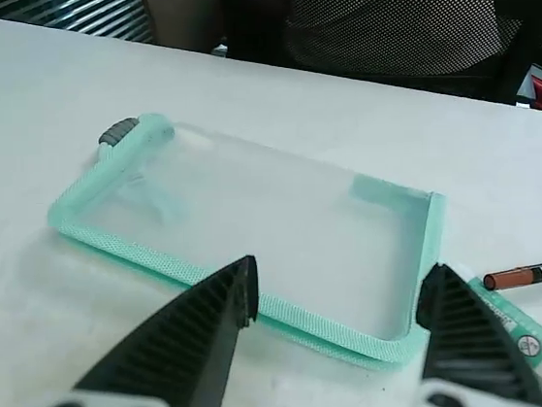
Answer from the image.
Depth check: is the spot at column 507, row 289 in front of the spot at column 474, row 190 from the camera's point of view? Yes.
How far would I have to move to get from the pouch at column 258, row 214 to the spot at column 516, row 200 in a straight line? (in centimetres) 18.2 cm.
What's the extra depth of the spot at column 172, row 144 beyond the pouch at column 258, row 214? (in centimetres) 4.6 cm.
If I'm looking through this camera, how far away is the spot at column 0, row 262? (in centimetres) 25.0 cm.
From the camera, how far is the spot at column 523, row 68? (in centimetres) 52.8 cm.
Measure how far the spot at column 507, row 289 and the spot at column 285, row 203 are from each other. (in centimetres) 14.4 cm.
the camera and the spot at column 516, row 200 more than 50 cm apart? No.
